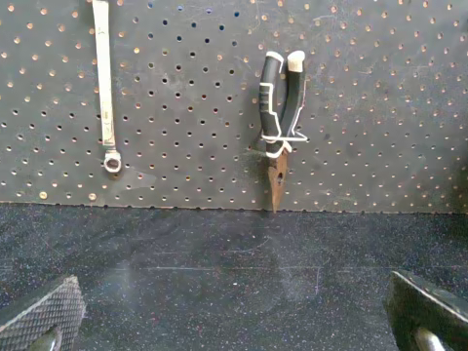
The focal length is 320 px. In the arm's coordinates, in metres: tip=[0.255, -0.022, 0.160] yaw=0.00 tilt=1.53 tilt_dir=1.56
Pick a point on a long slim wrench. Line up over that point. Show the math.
Long slim wrench: pixel (112, 164)
Going straight down, the gripper lands: below the picture
Offset right in the picture ≈ -0.126 m
Offset up in the picture ≈ 0.225 m
Picture right, in the arm's axes = (cos(yaw), sin(yaw)) = (cos(0.00), sin(0.00)) = (1.000, 0.000)
Picture up, in the arm's axes = (-sin(yaw), cos(yaw)) = (0.000, 1.000)
Move = offset right × picture right + offset up × picture up = -0.126 × (1.000, 0.000) + 0.225 × (0.000, 1.000) = (-0.126, 0.225) m
Target = tip + move = (0.255, -0.022) + (-0.126, 0.225) = (0.129, 0.203) m
Length of the move = √((-0.126)² + 0.225²) = 0.258 m
Lined up already (within 0.02 m)? 0.258 ≥ 0.02, so no
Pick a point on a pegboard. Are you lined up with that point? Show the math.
Pegboard: pixel (420, 87)
Going straight down, the gripper lands: below the picture
Offset right in the picture ≈ 0.187 m
Offset up in the picture ≈ 0.281 m
Picture right, in the arm's axes = (cos(yaw), sin(yaw)) = (cos(0.00), sin(0.00)) = (1.000, 0.000)
Picture up, in the arm's axes = (-sin(yaw), cos(yaw)) = (0.000, 1.000)
Move = offset right × picture right + offset up × picture up = 0.187 × (1.000, 0.000) + 0.281 × (0.000, 1.000) = (0.187, 0.281) m
Target = tip + move = (0.255, -0.022) + (0.187, 0.281) = (0.442, 0.259) m
Length of the move = √(0.187² + 0.281²) = 0.338 m
Lined up (within 0.02 m)? 0.338 ≥ 0.02, so no
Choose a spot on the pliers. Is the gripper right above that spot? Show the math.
Pliers: pixel (284, 118)
Going straight down, the gripper lands: below the picture
Offset right in the picture ≈ 0.047 m
Offset up in the picture ≈ 0.256 m
Picture right, in the arm's axes = (cos(yaw), sin(yaw)) = (cos(0.00), sin(0.00)) = (1.000, 0.000)
Picture up, in the arm's axes = (-sin(yaw), cos(yaw)) = (0.000, 1.000)
Move = offset right × picture right + offset up × picture up = 0.047 × (1.000, 0.000) + 0.256 × (0.000, 1.000) = (0.047, 0.256) m
Target = tip + move = (0.255, -0.022) + (0.047, 0.256) = (0.302, 0.234) m
Length of the move = √(0.047² + 0.256²) = 0.260 m
Lined up (within 0.02 m)? 0.260 ≥ 0.02, so no
